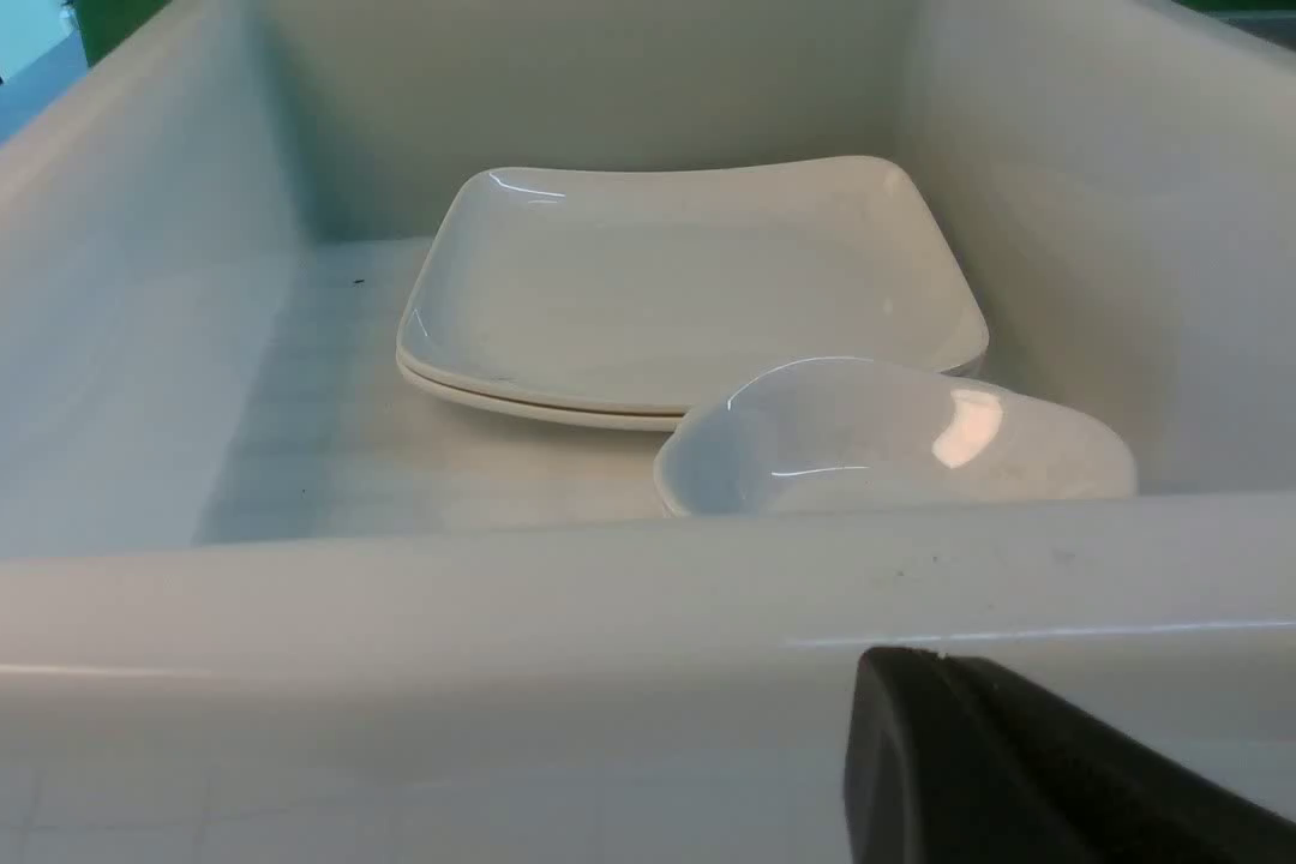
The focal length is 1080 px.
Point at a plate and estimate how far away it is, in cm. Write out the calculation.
Position in the image: (621, 289)
Edges: (412, 297), (964, 279)
Size in the image = √((964 - 412)² + (297 - 279)²) = 552 px
Actual size ≈ 22.9 cm
Distance from the camera = focal length · actual size / size in the image = 1080 · 22.9 / 552 = 44.8 cm
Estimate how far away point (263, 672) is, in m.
0.139
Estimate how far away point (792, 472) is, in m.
0.339
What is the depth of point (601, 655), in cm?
14.1
